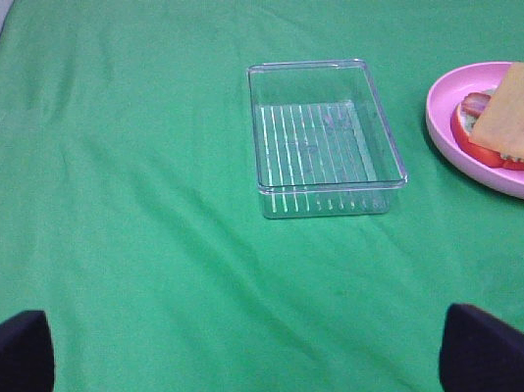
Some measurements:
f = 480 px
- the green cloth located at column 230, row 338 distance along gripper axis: 0.22 m
